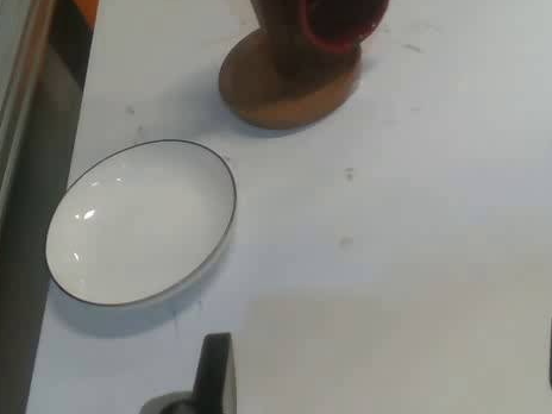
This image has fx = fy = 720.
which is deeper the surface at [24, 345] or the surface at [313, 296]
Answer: the surface at [24, 345]
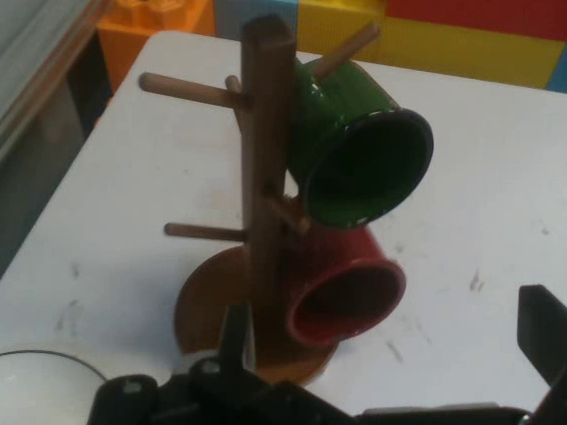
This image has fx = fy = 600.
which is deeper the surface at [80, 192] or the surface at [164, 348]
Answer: the surface at [80, 192]
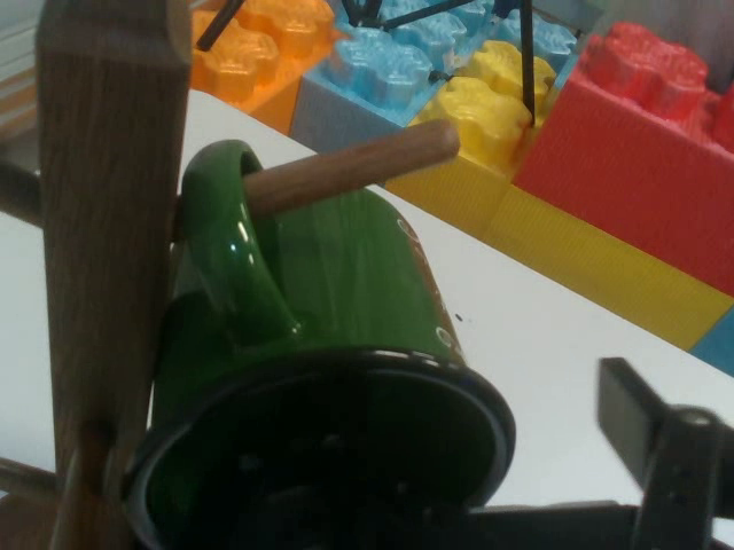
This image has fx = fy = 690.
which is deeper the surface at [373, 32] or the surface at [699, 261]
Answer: the surface at [373, 32]
